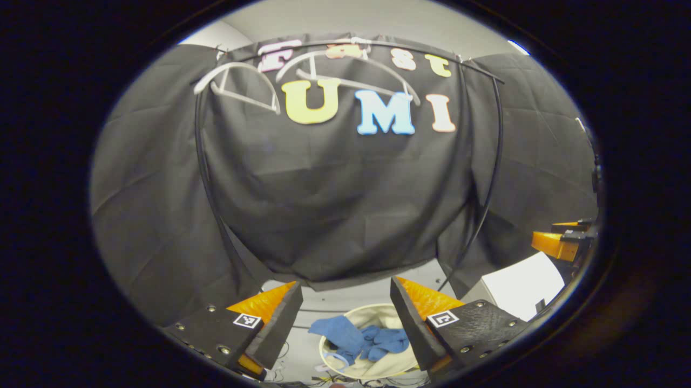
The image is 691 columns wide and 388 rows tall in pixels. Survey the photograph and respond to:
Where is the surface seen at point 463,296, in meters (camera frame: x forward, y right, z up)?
(0.854, 0.901, -0.860)

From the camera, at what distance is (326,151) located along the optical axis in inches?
34.37

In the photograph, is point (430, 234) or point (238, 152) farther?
point (430, 234)

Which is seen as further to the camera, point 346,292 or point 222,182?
point 346,292

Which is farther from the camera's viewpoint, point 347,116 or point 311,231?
point 311,231

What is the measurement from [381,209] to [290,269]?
852 millimetres

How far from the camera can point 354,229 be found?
101.2 centimetres

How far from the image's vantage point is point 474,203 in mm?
952

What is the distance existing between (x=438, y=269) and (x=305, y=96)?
5.190 ft

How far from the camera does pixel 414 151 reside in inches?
36.23

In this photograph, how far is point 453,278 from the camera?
1.043 m

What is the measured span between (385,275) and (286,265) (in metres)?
0.731

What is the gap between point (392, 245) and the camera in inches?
41.98

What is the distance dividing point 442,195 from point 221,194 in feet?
4.681

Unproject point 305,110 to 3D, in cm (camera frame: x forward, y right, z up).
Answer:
(78.9, -20.8, 51.6)

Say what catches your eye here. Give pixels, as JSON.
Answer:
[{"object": "round cream laundry hamper", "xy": [329, 362]}, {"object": "white cabinet", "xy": [521, 285]}, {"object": "black rail", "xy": [378, 44]}]

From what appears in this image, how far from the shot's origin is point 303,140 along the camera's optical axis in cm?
83.8

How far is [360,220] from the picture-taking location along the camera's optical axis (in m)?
1.003
